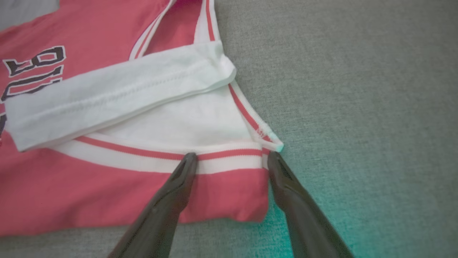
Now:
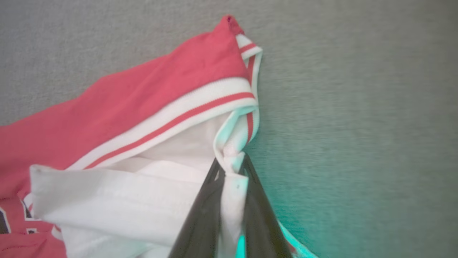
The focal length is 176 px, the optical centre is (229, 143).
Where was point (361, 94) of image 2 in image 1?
[392, 153]
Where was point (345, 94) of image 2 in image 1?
[375, 154]
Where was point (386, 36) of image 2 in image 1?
[402, 89]
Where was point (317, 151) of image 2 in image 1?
[356, 225]
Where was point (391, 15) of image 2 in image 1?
[402, 68]
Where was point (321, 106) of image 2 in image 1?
[350, 169]
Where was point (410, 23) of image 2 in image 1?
[422, 74]
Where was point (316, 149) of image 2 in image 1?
[355, 223]
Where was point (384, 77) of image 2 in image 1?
[411, 132]
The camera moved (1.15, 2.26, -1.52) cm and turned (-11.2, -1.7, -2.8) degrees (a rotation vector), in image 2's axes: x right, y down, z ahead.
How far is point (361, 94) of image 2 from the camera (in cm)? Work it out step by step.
In image 1: (392, 153)
Lens distortion: too large to triangulate
Estimated depth: about 10.9 cm
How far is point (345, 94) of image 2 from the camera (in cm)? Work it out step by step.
In image 1: (375, 154)
Lens distortion: small
With the camera's turn undone = (375, 154) rotated by (11.2, 1.7, 2.8) degrees = (385, 127)
Shift in x = 385 - 345 = 40 px
Pixels from centre = 385 - 229 = 156 px
Depth = (focal length * move right - pixels from centre * move ahead) / shift = (176 * 1.15 - 156 * (-1.52)) / 40 = (202.4 - (-237.12)) / 40 = 439.52 / 40 = 11.0 cm
